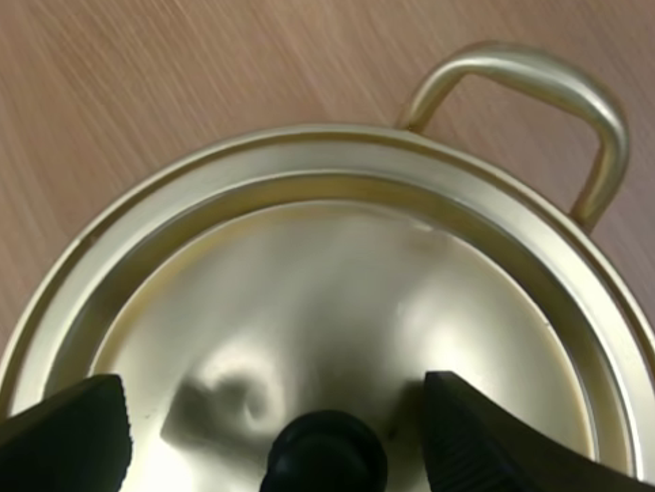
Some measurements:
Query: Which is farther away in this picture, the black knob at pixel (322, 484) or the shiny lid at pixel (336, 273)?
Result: The shiny lid.
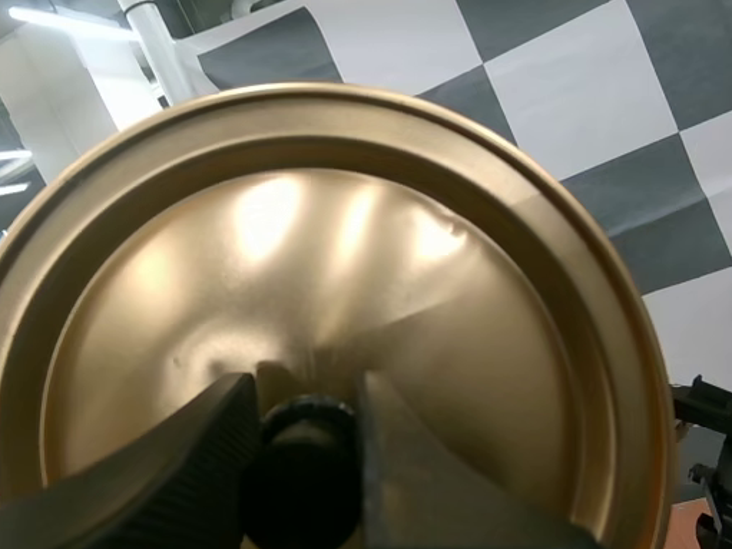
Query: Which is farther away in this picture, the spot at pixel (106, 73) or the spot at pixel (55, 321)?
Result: The spot at pixel (106, 73).
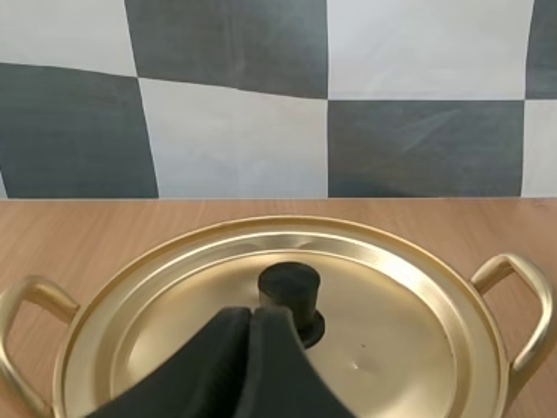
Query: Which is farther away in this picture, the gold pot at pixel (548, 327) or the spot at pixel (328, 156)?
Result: The spot at pixel (328, 156).
